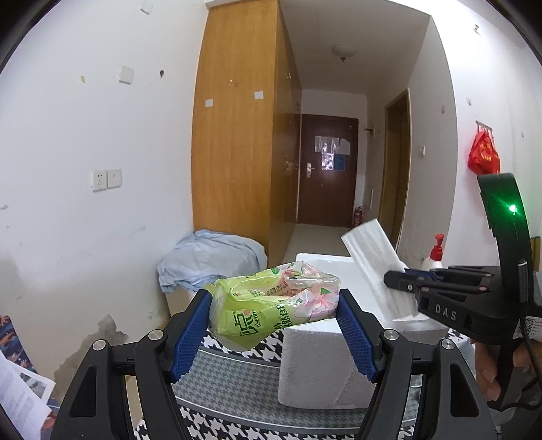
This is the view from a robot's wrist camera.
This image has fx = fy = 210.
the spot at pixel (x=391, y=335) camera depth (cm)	6.8
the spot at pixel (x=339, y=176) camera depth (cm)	366.2
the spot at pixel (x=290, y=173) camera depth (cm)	254.4
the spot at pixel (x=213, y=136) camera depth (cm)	136.4
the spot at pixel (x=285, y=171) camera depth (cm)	205.3
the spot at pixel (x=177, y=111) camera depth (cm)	116.7
